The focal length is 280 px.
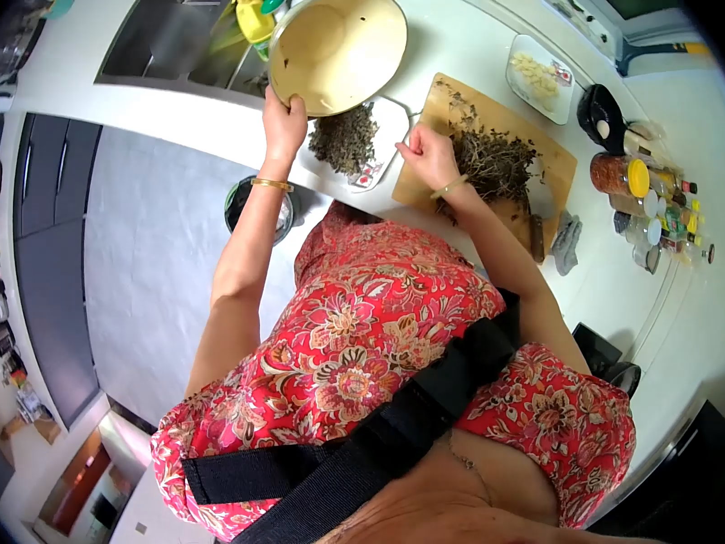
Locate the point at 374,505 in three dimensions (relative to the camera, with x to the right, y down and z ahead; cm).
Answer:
(0.8, 11.6, 10.3)

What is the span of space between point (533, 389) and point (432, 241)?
0.308 m

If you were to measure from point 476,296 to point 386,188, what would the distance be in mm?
379

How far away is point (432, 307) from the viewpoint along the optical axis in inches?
7.67

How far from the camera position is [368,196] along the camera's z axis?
21.04 inches

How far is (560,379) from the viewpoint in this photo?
145 millimetres

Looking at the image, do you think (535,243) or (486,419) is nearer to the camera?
(486,419)

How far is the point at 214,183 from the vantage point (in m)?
1.243

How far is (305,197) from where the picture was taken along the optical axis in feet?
4.260

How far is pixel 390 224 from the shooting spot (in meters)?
0.453

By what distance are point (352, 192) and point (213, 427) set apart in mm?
453

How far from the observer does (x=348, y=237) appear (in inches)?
17.59

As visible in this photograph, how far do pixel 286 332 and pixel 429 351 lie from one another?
0.309ft

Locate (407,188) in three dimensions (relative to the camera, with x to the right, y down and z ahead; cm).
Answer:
(8.8, -16.2, 51.9)

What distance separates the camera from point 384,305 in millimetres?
201

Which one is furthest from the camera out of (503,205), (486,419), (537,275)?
(503,205)

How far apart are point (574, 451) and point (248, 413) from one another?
209 millimetres

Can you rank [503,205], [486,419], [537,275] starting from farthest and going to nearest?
[503,205] > [537,275] > [486,419]

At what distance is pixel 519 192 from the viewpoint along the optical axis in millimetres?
485

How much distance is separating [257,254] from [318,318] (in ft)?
0.602

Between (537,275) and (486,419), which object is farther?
(537,275)

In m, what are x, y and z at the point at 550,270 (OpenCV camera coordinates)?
(0.505, -0.004, 0.627)

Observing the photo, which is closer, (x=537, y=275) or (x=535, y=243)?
(x=537, y=275)
